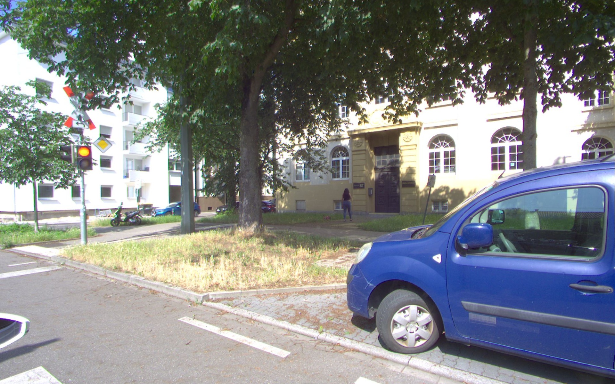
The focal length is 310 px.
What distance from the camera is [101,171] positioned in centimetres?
3004

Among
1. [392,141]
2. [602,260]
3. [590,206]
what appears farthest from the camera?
[392,141]

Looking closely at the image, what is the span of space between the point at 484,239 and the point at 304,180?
71.5ft

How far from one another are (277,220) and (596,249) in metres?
13.6

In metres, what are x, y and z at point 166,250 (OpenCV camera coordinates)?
(-3.45, 1.25, 7.70)

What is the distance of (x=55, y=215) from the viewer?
27.1 metres

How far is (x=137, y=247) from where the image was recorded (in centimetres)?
816

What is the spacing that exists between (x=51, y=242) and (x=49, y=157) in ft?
13.6

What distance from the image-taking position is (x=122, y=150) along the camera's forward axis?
32.0 m

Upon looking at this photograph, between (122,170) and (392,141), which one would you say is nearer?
(392,141)

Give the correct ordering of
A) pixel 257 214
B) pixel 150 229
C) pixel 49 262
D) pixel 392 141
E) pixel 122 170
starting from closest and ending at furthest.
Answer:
pixel 49 262 < pixel 257 214 < pixel 150 229 < pixel 392 141 < pixel 122 170

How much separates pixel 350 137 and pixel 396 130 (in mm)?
3234

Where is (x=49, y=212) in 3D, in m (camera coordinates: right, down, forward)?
(-21.92, 1.14, 26.66)

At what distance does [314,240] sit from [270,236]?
4.54ft

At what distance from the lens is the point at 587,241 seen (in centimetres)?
333

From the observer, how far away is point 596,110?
1949 centimetres

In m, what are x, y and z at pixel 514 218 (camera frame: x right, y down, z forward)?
(1.70, 0.17, 2.58)

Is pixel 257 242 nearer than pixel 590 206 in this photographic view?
No

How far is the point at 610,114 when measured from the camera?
19127 millimetres

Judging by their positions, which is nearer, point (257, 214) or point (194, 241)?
point (194, 241)

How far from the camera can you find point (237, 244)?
28.4ft

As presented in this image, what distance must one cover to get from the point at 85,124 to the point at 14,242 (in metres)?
4.60

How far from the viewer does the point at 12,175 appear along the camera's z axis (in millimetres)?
12800
